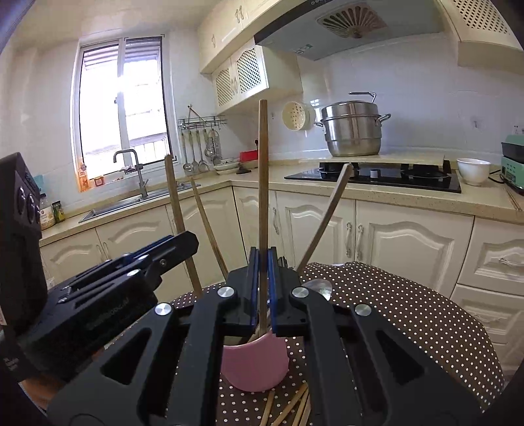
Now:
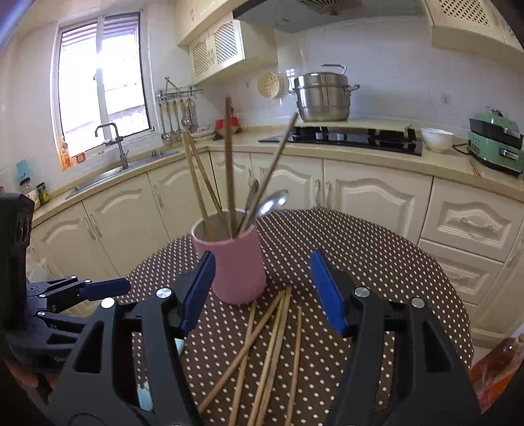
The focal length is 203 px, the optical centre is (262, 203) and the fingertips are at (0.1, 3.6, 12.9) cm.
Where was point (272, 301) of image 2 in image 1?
[295, 395]
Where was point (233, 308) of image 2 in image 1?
[245, 396]
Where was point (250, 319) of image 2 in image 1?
[265, 412]
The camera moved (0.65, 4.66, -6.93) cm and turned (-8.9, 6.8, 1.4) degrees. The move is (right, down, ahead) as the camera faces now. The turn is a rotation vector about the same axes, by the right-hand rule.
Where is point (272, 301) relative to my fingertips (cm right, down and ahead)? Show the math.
In image 1: (295, 395)
Lens distortion: too large to triangulate
Depth ≈ 23.4 cm
Right of the camera ≈ 1.3 cm
Down from the camera ≈ 12.5 cm
Offset = (right, down, depth) - fingertips = (1.3, 12.5, 23.4) - (0.1, 3.6, 12.9) = (1.2, 8.9, 10.5) cm
Would the fingertips close on that exact spot? no
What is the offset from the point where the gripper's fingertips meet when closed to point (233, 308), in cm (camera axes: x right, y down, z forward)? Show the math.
In image 1: (245, 396)
Lens distortion: too large to triangulate
Depth ≈ 24.0 cm
Right of the camera ≈ -3.8 cm
Down from the camera ≈ 14.0 cm
Offset = (right, down, depth) - fingertips = (-3.8, 14.0, 24.0) - (0.1, 3.6, 12.9) = (-3.9, 10.4, 11.1) cm
Would the fingertips close on that exact spot? no
